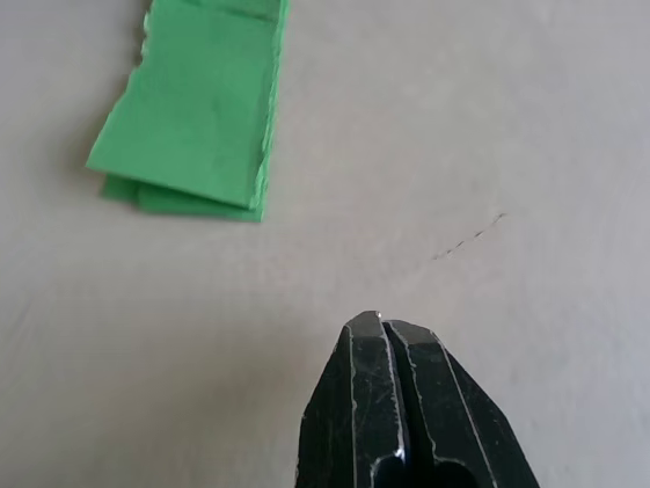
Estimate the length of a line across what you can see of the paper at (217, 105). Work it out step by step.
Real size ≈ 4.1 cm
Edge pixels: (124, 95), (274, 112)
Size in pixels = √((274 − 124)² + (112 − 95)²) = 151 px
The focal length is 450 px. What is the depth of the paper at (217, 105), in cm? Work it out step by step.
Depth = focal length × real size ÷ size in pixels = 450 × 4.1 ÷ 151 = 12.2 cm
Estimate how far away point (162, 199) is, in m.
0.119
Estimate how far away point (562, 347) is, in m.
0.126
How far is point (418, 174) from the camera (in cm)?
14.1
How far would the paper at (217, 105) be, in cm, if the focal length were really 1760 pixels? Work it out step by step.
Depth = focal length × real size ÷ size in pixels = 1760 × 4.1 ÷ 151 = 47.8 cm
